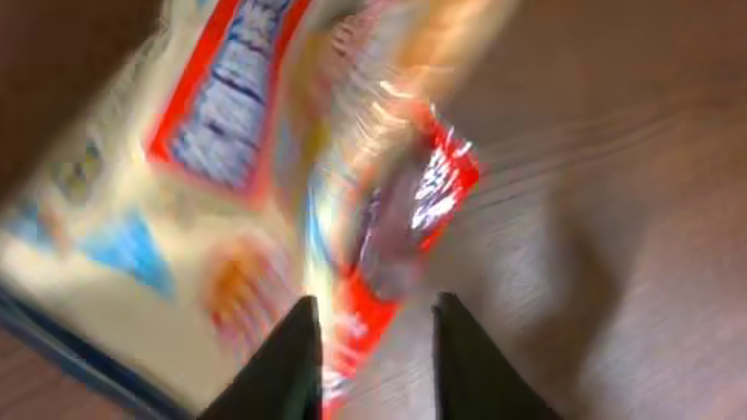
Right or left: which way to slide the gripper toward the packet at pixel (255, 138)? left
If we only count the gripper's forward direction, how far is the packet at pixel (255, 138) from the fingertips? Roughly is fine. 0.12 m
